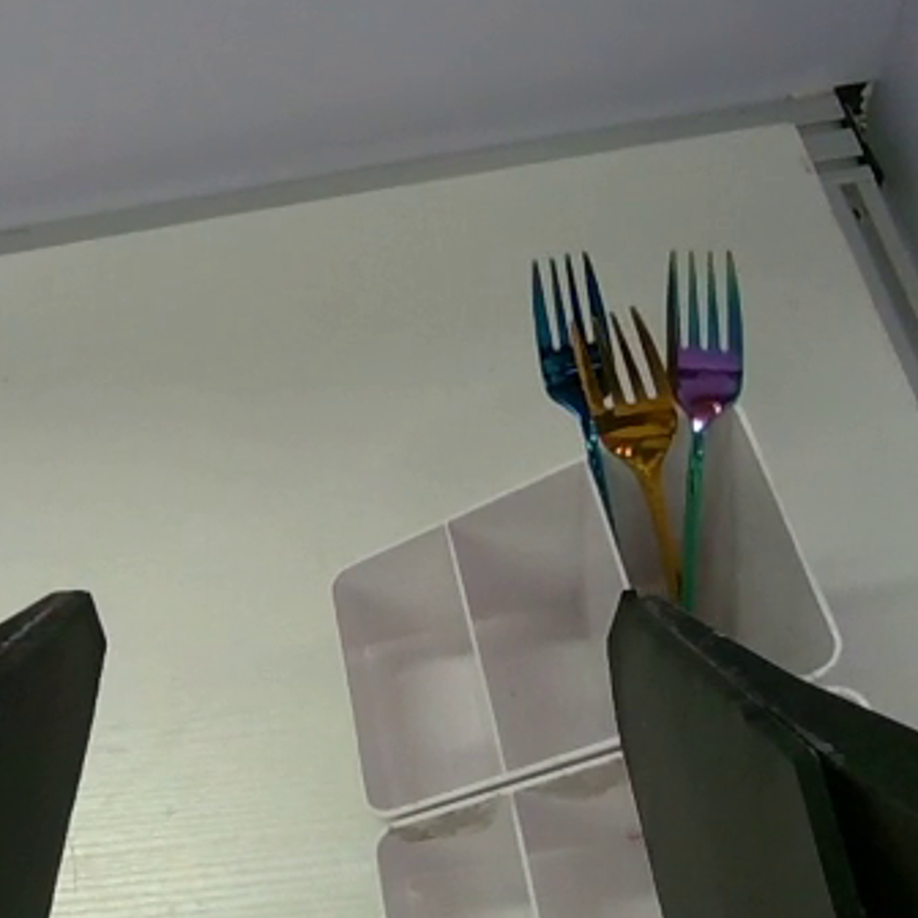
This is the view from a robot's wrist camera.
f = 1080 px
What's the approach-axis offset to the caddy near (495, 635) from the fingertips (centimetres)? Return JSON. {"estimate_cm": 15.8}
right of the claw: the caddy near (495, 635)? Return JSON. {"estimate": true}
